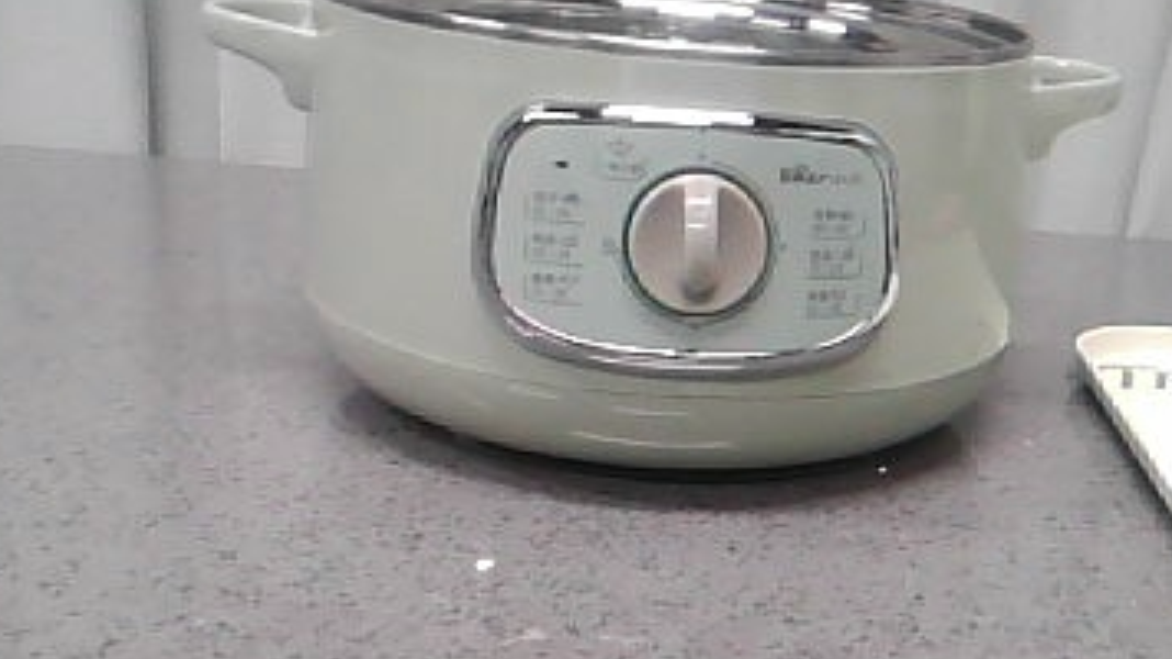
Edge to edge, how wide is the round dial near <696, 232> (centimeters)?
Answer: 3.9 centimeters.
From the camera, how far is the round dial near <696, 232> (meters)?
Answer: 0.437 meters.
